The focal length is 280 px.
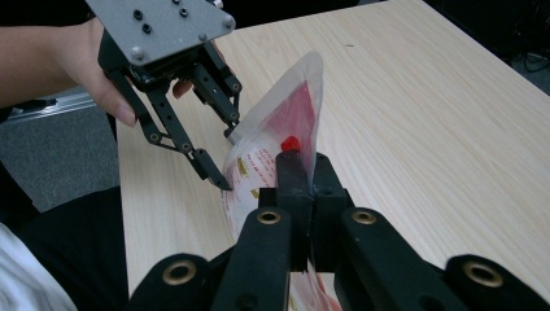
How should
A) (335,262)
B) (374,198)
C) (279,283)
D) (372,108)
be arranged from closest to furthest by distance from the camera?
(279,283)
(335,262)
(374,198)
(372,108)

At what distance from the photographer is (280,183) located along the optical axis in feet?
0.28

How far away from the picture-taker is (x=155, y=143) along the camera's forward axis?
0.20 metres

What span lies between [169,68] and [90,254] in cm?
27.9

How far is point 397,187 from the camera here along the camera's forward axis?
0.32m

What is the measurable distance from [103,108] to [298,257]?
19.5 centimetres

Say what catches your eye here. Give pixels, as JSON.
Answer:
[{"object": "bag", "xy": [279, 122]}]

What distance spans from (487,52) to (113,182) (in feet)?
3.62

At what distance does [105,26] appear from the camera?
0.434 ft

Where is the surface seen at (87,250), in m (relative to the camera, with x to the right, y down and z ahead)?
(-0.228, 0.116, 0.340)

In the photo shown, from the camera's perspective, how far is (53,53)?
235 mm

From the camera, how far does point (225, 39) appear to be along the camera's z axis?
477mm

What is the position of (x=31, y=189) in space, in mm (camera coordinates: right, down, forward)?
(-856, 122, 986)

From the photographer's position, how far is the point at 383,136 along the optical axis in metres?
0.36

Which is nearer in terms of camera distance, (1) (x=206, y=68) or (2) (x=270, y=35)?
(1) (x=206, y=68)

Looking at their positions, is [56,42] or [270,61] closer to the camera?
[56,42]

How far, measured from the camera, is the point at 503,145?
35.7 cm

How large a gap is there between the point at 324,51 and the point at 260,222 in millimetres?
444
